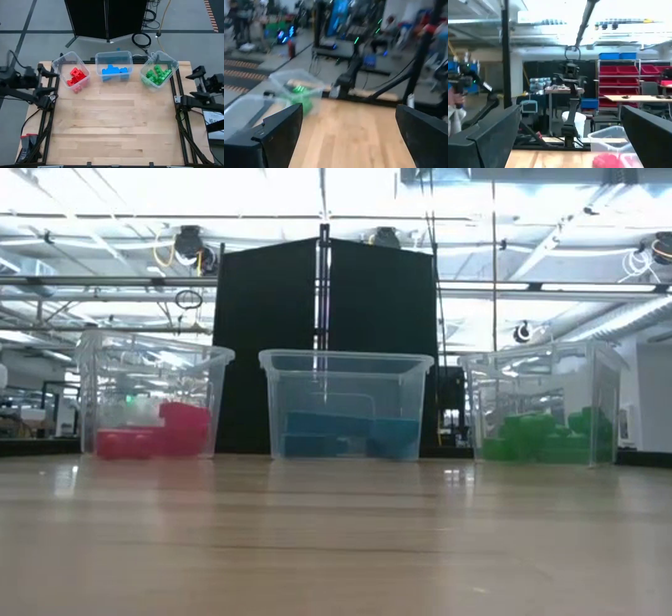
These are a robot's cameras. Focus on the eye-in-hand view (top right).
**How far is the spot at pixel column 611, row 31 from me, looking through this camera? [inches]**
~191.8 inches

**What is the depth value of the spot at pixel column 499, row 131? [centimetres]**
~7.6 centimetres

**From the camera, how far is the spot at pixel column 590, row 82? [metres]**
~5.020 metres

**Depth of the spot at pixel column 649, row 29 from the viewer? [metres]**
~4.738 metres

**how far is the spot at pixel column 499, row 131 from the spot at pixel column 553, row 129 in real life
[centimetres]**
~312.6 centimetres

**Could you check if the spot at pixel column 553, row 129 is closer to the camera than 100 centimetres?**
no

